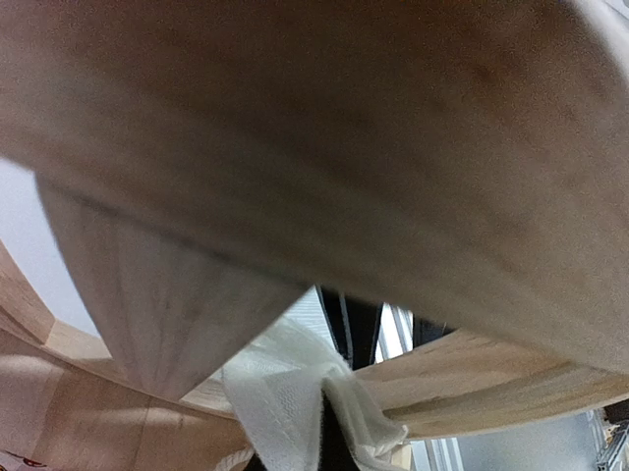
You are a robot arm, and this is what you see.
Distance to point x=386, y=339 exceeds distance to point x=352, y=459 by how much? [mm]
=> Point x=386, y=339 sits 286 mm further back.
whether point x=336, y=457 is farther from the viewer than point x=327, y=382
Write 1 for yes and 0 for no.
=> 0
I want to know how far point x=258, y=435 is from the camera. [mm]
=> It's 66 mm away.
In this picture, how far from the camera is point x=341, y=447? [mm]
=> It's 62 mm away.
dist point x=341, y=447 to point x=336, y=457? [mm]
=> I get 3 mm.
